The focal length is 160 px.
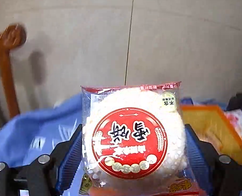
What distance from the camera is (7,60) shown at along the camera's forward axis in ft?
1.052

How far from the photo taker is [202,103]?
55.1 centimetres

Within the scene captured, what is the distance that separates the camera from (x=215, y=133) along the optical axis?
1.315 ft

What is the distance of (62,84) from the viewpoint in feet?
1.707

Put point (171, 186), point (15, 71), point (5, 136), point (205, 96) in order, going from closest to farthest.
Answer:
point (171, 186) < point (5, 136) < point (15, 71) < point (205, 96)

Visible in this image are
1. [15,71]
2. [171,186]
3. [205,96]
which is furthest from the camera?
[205,96]

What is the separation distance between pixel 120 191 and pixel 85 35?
0.420 m

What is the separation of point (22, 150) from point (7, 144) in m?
0.050

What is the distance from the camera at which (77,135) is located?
0.341 feet

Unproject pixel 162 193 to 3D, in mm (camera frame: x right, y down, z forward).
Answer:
(26, 64, 91)

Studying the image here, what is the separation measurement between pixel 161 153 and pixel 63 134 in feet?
1.327

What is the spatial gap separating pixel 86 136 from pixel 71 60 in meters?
0.409

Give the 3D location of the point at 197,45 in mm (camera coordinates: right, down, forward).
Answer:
(229, -159, 436)

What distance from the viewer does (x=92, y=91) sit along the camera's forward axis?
5.24 inches

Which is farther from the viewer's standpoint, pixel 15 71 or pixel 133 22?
pixel 15 71

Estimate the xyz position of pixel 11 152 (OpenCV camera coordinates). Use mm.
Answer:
(-311, 159, 366)

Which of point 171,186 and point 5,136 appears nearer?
point 171,186

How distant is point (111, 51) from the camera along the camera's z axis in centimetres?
45.4

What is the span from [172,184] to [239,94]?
53.8cm

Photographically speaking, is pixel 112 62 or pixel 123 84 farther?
pixel 123 84

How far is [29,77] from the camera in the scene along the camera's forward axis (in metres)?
0.504

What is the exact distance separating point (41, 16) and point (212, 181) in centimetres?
50.6

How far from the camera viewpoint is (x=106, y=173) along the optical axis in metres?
0.096
